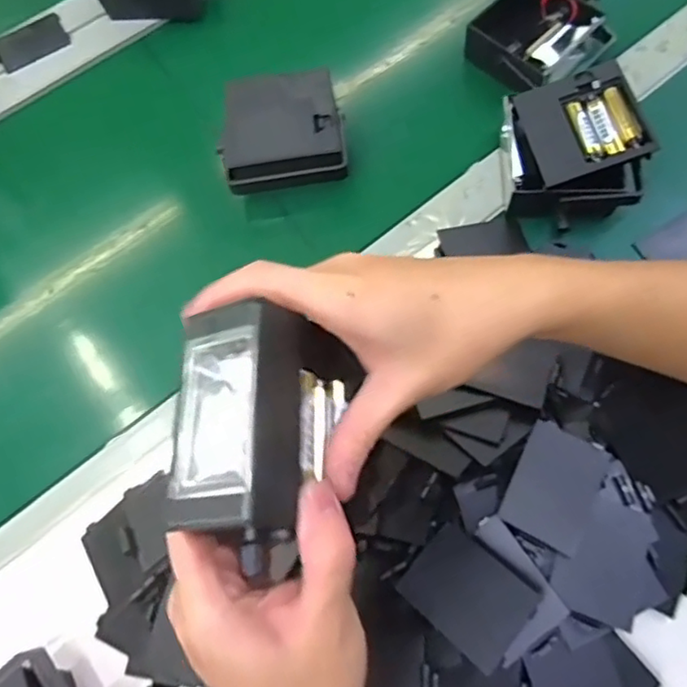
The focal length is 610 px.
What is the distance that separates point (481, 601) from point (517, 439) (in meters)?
0.088

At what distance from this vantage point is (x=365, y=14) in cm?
62.5

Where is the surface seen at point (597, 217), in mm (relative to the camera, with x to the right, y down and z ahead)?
(190, -94, 426)

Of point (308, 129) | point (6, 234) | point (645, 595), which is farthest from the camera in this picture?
point (6, 234)

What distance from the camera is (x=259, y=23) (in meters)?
0.641

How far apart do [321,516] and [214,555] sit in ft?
0.146

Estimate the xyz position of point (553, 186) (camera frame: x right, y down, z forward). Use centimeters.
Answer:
(14.7, -11.0, 40.0)

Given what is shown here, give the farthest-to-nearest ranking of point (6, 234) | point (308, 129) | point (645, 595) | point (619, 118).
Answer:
point (6, 234)
point (308, 129)
point (619, 118)
point (645, 595)

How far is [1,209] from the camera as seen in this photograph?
25.31 inches

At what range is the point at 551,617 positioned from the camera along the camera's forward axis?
0.352 meters

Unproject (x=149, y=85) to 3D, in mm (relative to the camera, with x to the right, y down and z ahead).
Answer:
(-208, -283, 645)

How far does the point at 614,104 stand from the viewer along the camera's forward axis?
39.6 cm

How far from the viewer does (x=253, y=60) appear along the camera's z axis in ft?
2.163

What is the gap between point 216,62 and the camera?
0.663 metres

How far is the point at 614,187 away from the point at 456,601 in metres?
0.276

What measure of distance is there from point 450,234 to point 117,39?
1.199 ft

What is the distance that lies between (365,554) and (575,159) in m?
0.285

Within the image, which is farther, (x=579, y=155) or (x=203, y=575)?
(x=579, y=155)

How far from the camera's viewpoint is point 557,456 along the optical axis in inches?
14.20

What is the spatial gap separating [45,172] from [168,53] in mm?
179

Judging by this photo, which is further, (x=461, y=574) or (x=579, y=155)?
(x=579, y=155)

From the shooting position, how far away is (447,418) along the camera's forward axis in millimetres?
382

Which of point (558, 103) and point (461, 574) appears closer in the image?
point (461, 574)
